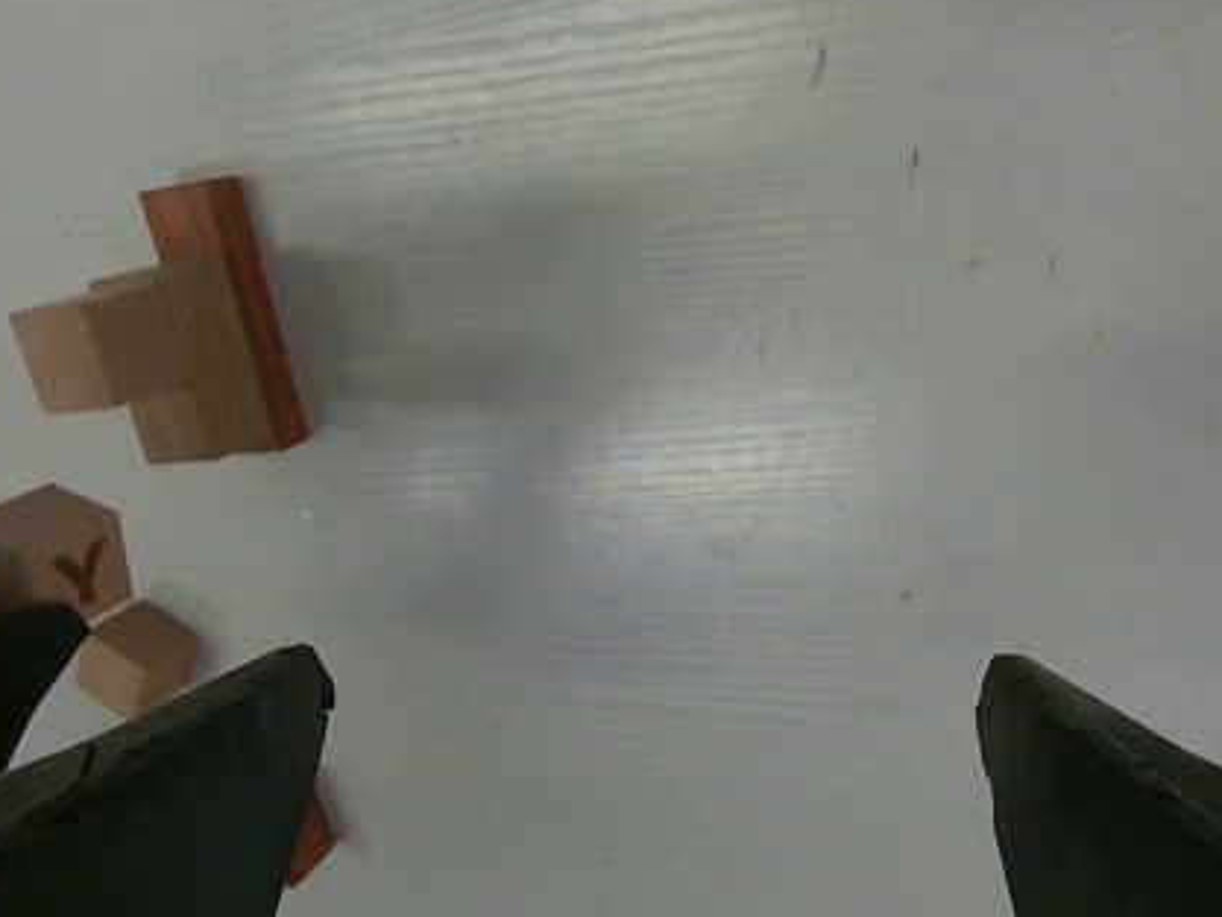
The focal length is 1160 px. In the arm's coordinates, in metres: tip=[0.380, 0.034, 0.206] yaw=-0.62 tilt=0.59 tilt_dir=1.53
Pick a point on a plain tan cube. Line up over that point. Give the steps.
Plain tan cube: pixel (142, 657)
Where the gripper would land: (918, 348)
Gap right in the image ≈ -0.279 m
Gap up in the image ≈ -0.134 m
Image right, in the arm's axes = (cos(yaw), sin(yaw)) = (cos(-0.62), sin(-0.62)) = (0.814, -0.581)
Image up, in the arm's axes = (-sin(yaw), cos(yaw)) = (0.581, 0.814)
Move = gap right × image right + gap up × image up = -0.279 × (0.814, -0.581) + (-0.134) × (0.581, 0.814) = (-0.305, 0.053) m
Goal = tip + move = (0.380, 0.034) + (-0.305, 0.053) = (0.075, 0.087) m
Length of the move = √((-0.305)² + 0.053²) = 0.310 m
Lined up to begin with (within 0.02 m)? 0.310 ≥ 0.02, so no
